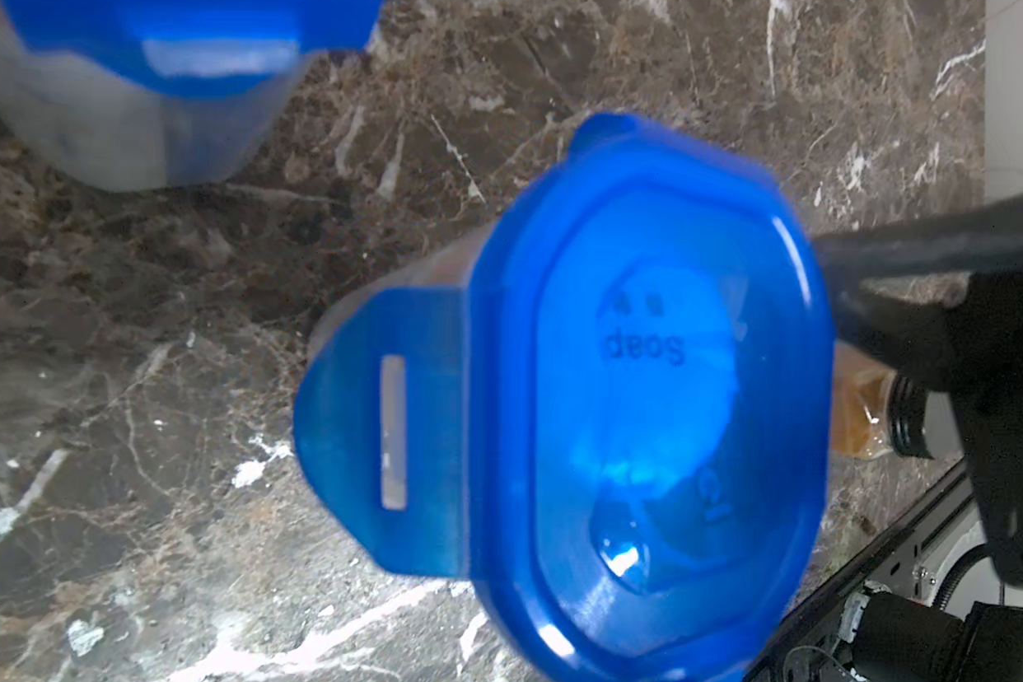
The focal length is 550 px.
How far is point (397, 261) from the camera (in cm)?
20.7
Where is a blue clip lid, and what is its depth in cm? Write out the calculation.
Location: (621, 377)
Opposite edges: (470, 576), (809, 248)
Size in pixels = sqrt((809 - 470)**2 + (576 - 248)**2) = 472 px
Real size ~ 7.8 cm
Depth = focal length * real size / size in pixels = 550 * 7.8 / 472 = 9.1 cm
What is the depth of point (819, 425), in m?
0.11
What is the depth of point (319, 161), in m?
0.19
